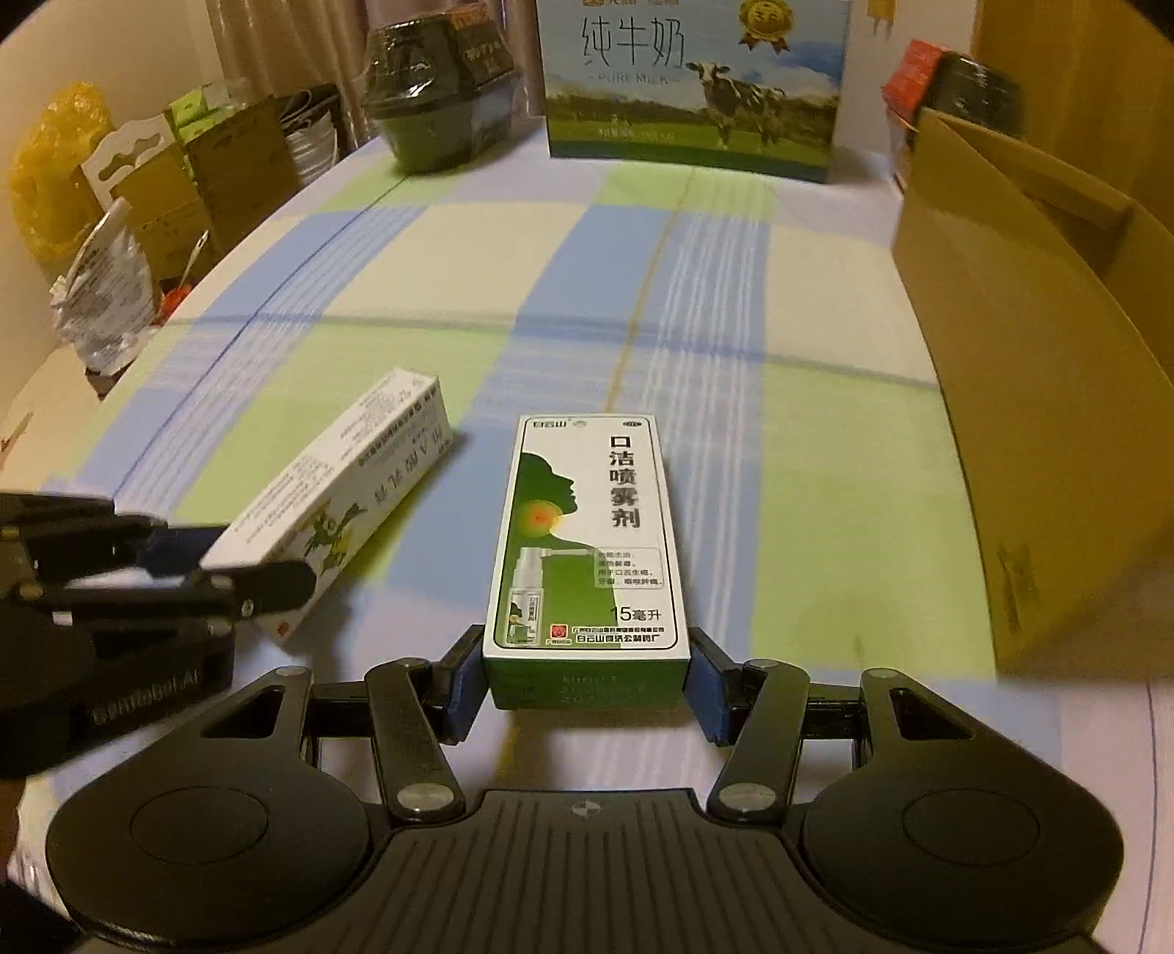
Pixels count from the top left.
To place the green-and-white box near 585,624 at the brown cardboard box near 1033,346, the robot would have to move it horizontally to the right in the image.
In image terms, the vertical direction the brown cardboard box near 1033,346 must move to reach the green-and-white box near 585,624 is down.
